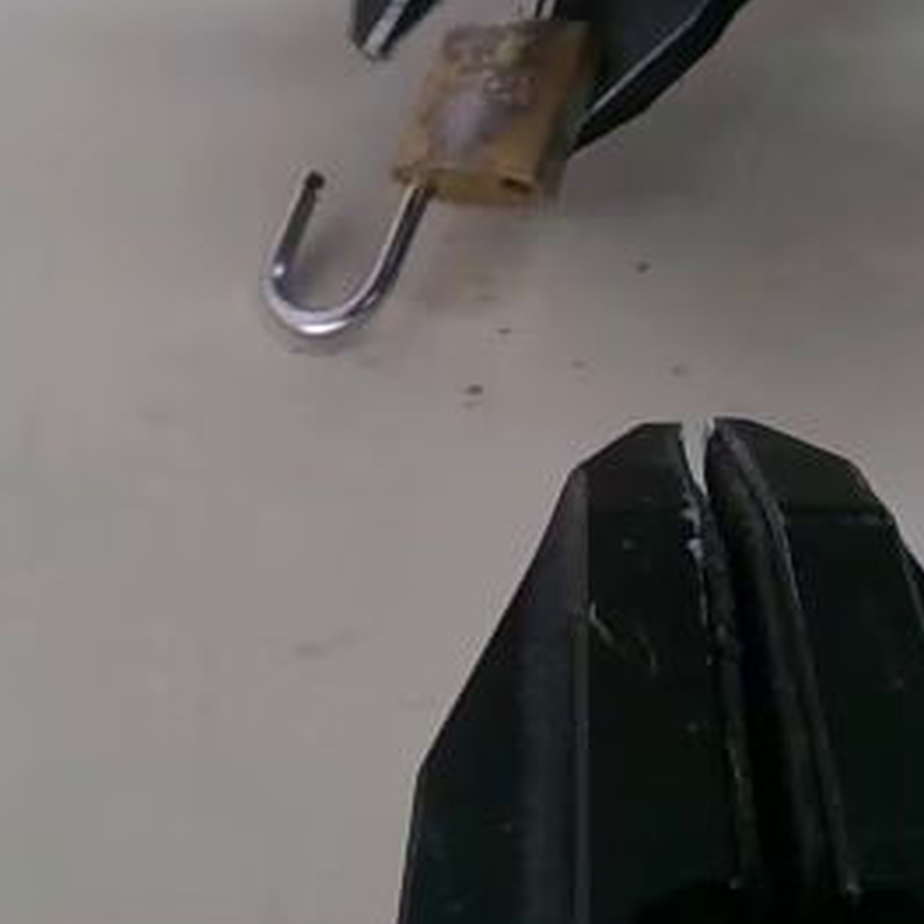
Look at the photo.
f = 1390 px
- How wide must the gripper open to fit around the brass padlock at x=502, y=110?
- 0.020 metres
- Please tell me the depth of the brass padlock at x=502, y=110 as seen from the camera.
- 0.169 metres
